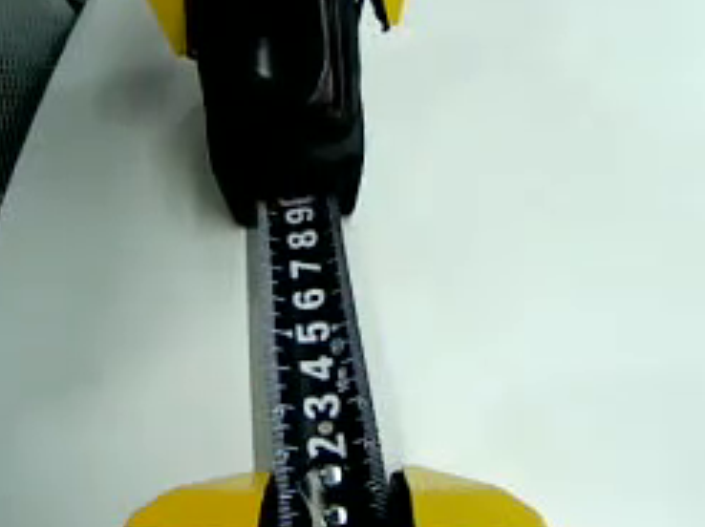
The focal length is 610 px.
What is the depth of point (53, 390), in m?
0.145
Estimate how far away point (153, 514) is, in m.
0.084
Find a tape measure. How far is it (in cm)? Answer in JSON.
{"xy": [325, 425], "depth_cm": 12.4}
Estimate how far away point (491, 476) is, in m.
0.125
